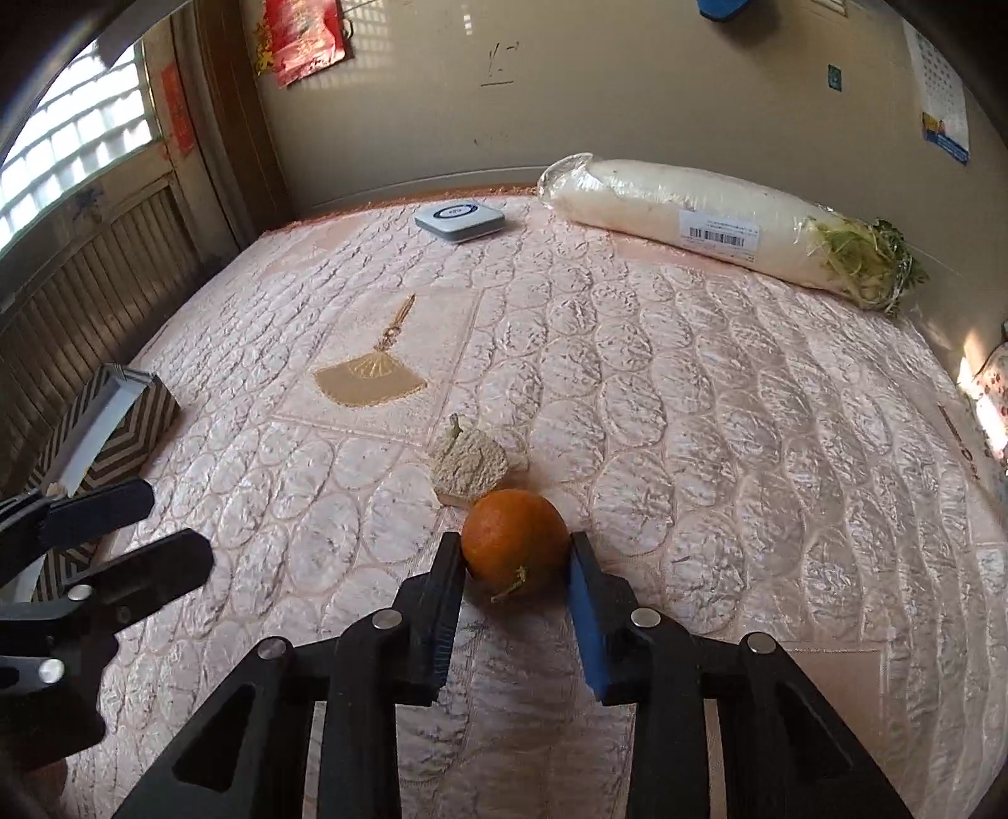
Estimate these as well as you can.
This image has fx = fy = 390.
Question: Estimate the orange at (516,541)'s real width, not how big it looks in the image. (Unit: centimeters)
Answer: 3 centimetres.

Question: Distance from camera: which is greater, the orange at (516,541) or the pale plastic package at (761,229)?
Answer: The pale plastic package.

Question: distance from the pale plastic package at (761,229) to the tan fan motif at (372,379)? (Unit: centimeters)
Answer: 27 centimetres.

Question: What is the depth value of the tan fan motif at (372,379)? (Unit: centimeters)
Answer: 20 centimetres.

